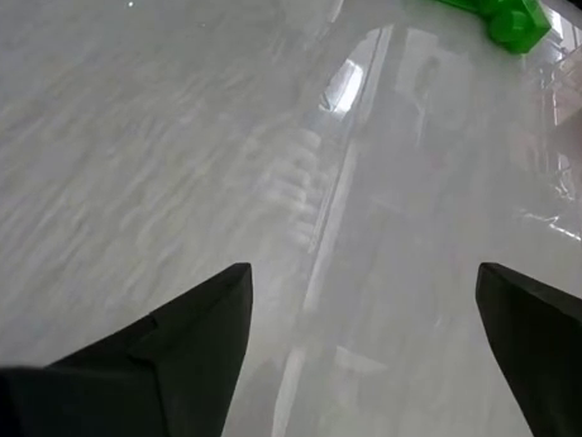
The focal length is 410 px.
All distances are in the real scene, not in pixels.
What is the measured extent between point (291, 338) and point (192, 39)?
0.559 ft

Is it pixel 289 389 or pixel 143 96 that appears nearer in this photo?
pixel 289 389

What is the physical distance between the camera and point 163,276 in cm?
17.3

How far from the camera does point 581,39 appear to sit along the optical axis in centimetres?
43.0

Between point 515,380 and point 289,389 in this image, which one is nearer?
point 515,380

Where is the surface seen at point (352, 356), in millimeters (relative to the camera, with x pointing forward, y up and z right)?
(185, -63, 28)

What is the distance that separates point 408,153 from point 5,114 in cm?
20.6

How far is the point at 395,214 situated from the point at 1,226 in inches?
7.10

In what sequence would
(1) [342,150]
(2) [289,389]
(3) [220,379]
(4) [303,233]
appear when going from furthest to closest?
(1) [342,150]
(4) [303,233]
(2) [289,389]
(3) [220,379]

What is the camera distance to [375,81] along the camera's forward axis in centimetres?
27.4

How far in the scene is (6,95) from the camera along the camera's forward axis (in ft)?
0.603

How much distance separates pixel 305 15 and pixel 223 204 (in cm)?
16.1

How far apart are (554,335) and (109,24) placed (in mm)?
238

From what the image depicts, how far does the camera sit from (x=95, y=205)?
6.93 inches

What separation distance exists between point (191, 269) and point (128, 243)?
27mm

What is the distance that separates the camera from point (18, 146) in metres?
0.176

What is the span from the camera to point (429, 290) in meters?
0.215

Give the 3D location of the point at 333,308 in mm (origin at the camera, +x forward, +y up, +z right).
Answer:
(192, -42, 20)

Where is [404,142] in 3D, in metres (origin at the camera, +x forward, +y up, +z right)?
(0.258, 0.049, 0.073)

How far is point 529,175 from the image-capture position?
291 mm

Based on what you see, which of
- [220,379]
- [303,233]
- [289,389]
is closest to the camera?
[220,379]

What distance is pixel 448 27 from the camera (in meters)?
0.341

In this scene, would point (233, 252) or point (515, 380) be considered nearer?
point (515, 380)
